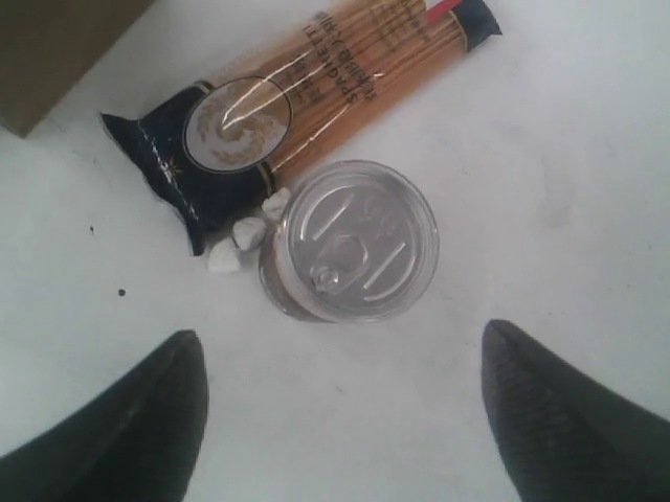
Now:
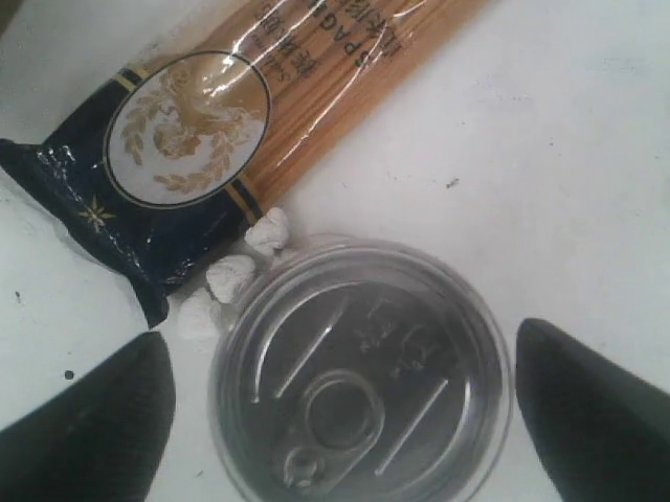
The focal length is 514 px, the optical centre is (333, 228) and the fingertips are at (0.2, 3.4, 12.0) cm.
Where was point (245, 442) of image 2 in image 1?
[297, 260]
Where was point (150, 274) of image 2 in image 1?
[199, 216]
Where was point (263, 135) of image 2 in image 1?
[285, 135]
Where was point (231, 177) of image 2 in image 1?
[262, 159]
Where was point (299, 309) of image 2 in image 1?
[327, 197]
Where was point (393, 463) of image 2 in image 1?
[373, 283]
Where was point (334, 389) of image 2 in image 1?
[344, 241]
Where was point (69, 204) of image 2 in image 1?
[154, 160]
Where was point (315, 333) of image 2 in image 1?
[335, 210]
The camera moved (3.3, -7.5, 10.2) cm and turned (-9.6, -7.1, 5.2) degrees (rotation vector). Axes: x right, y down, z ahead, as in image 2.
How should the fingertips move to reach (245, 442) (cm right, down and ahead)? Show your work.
In image 1: (297, 260)
Lens distortion: small
Without the rotation = (297, 260) rotated by (9.6, 7.1, -5.2) degrees = (360, 174)
Parallax in y = 174 - 442 = -268 px
Pixels from centre = 174 - 228 = -54 px
Depth = (focal length * move down - pixels from centre * move ahead) / parallax = (514 * (-7.5) - (-54) * 10.2) / (-268) = (-3855 - (-550.8)) / (-268) = -3304.2 / (-268) = 12.3 cm
Right of the camera = (x - centre x) * depth / focal length = (245 - 333) * 12.3 / 514 = -2.1 cm
Down from the camera = (y - centre y) * depth / focal length = (442 - 228) * 12.3 / 514 = 5.1 cm
Offset = (right, down, depth) - fingertips = (-2.1, 5.1, 12.3) - (0.2, 3.4, 12.0) = (-2.3, 1.7, 0.3) cm
Between the fingers? no
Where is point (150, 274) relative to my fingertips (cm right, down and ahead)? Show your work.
In image 1: (199, 216)
Lens distortion: small
Without the rotation = (199, 216) rotated by (9.6, 7.1, -5.2) degrees = (259, 139)
Parallax in y = 139 - 274 = -135 px
Pixels from centre = 139 - 228 = -89 px
Depth = (focal length * move down - pixels from centre * move ahead) / parallax = (514 * (-7.5) - (-89) * 10.2) / (-135) = (-3855 - (-907.8)) / (-135) = -2947.2 / (-135) = 21.8 cm
Right of the camera = (x - centre x) * depth / focal length = (150 - 333) * 21.8 / 514 = -7.8 cm
Down from the camera = (y - centre y) * depth / focal length = (274 - 228) * 21.8 / 514 = 2.0 cm
Offset = (right, down, depth) - fingertips = (-7.8, 2.0, 21.8) - (0.2, 3.4, 12.0) = (-8.0, -1.4, 9.8) cm
Between the fingers? no
